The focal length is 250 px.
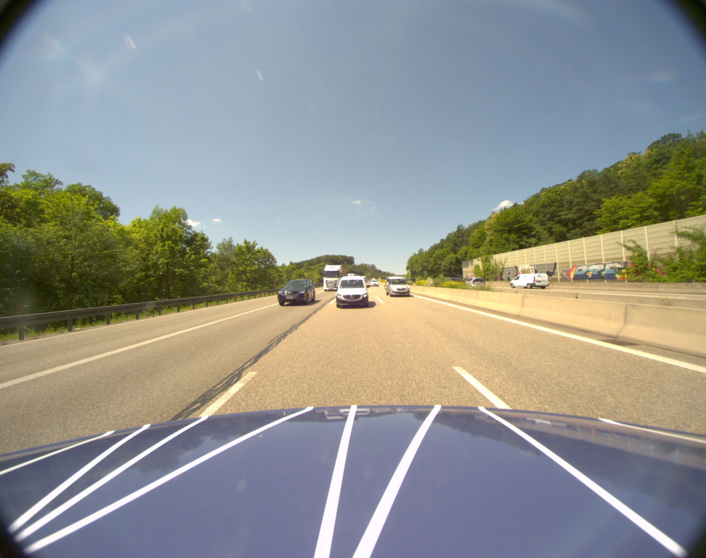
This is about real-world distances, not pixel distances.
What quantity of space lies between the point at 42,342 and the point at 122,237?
17554 mm

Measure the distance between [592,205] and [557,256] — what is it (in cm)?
2612

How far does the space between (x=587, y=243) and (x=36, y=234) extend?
150 feet

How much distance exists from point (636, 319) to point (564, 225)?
211ft

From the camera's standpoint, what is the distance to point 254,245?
121ft

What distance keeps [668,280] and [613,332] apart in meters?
24.5

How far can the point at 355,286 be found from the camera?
1681 centimetres

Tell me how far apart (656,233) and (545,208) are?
4132 cm

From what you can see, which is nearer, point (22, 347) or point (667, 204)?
point (22, 347)

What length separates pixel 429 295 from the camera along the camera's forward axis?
21227 millimetres

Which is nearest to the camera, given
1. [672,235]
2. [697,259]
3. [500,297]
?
[500,297]

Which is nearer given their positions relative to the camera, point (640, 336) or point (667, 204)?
point (640, 336)

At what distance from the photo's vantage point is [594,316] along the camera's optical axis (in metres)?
6.44

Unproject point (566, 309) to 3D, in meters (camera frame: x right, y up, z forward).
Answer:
(6.25, -0.83, 7.29)

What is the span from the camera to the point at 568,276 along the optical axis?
3097cm

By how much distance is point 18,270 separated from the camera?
13452mm

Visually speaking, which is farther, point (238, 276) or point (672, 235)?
point (238, 276)

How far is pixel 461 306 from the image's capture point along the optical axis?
13935mm

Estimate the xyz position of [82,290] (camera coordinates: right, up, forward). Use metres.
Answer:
(-18.47, -0.59, 16.84)

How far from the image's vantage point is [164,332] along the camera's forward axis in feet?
28.3

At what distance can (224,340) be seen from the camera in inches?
284

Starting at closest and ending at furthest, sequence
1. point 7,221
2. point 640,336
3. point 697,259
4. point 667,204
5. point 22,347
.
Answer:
point 640,336 < point 22,347 < point 7,221 < point 697,259 < point 667,204

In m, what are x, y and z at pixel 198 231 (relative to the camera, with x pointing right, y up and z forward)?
(-18.11, 5.81, 28.75)
